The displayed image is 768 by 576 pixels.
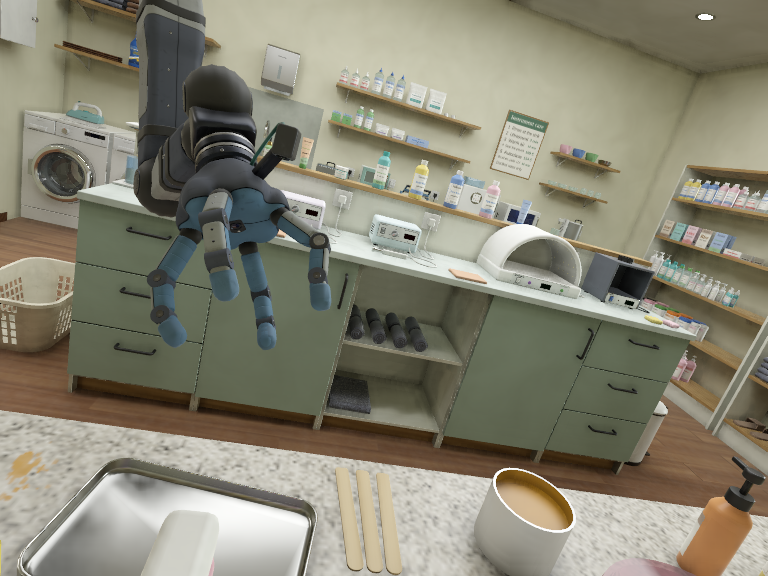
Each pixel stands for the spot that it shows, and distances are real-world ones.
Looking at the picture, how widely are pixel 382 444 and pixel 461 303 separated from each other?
0.78 meters

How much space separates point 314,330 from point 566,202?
3809 mm

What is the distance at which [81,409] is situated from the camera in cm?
177.8

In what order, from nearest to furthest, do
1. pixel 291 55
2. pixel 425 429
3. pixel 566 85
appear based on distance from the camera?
pixel 425 429
pixel 291 55
pixel 566 85

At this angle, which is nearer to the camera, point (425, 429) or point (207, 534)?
point (207, 534)

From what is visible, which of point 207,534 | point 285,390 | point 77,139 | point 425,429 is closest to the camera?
point 207,534

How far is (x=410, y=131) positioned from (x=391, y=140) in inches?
11.99

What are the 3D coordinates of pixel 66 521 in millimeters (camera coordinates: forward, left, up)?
(424, 303, -223)

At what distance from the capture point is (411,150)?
437.3 centimetres

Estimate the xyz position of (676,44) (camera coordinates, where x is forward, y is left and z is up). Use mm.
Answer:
(3969, -2618, 2180)

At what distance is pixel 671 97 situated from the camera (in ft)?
14.86

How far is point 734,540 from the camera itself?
1.815 feet

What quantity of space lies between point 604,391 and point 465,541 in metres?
1.92

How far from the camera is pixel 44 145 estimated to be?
3.45m

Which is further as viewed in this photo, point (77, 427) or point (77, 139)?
point (77, 139)

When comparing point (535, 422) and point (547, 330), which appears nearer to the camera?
point (547, 330)

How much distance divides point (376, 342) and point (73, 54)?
152.04 inches

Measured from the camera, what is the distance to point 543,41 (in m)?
4.20

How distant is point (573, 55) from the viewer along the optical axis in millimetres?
4278

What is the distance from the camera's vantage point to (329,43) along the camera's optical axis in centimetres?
398.4

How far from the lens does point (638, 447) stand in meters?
2.48

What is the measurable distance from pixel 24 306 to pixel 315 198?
4.372ft

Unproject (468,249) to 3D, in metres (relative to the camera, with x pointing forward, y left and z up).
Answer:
(2.325, -0.443, 0.202)
